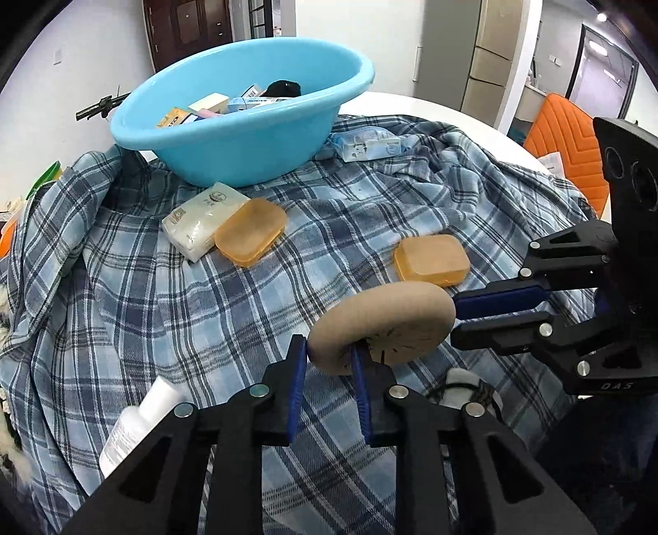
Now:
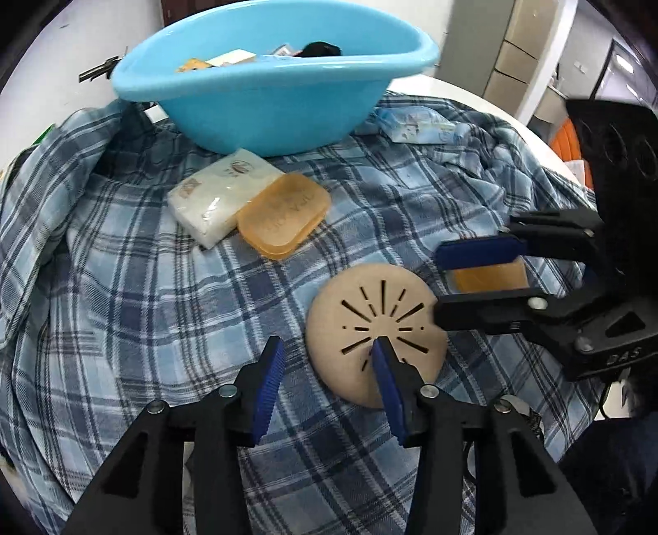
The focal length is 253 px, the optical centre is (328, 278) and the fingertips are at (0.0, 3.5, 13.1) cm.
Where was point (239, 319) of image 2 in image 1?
[216, 312]
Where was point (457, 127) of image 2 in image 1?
[405, 139]
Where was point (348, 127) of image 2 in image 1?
[306, 155]
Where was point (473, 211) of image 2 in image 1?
[415, 211]
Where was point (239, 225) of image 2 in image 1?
[216, 242]
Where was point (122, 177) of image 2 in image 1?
[125, 210]
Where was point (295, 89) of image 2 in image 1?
[259, 131]
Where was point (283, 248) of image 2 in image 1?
[249, 256]
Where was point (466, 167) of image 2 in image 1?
[414, 174]
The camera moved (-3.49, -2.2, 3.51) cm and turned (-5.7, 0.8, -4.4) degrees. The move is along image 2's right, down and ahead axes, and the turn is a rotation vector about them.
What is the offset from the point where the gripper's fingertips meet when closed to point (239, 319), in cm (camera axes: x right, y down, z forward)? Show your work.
Match in image 1: (216, 312)
Lens distortion: small
With the camera's turn undone = (216, 312) rotated by (5.7, -0.8, 4.4) degrees = (211, 278)
Shift in y = 278 − 319 = -41 px
Pixels from centre = 278 − 278 = 0 px
Depth = (focal length × move down − pixels from centre × move ahead) / shift = (253 × (-2.2) − 0 × 3.51) / (-41) = (-556.6 − 0) / (-41) = -556.6 / (-41) = 13.6 cm
Right of the camera ≈ -5.1 cm
Down from the camera ≈ 2.3 cm
From the fingertips = (right, down, depth) − fingertips = (-5.1, 2.3, 13.6) − (0.0, 3.5, 13.1) = (-5.1, -1.2, 0.5) cm
Would closing now pinch that exact spot? no
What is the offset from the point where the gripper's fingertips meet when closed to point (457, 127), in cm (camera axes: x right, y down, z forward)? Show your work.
Match in image 1: (405, 139)
Lens distortion: too large to triangulate
Estimated depth ≈ 21.1 cm
Right of the camera ≈ 13.9 cm
Down from the camera ≈ -16.2 cm
From the fingertips = (right, down, depth) − fingertips = (13.9, -16.2, 21.1) − (0.0, 3.5, 13.1) = (13.9, -19.7, 8.0) cm
Would closing now pinch that exact spot? no
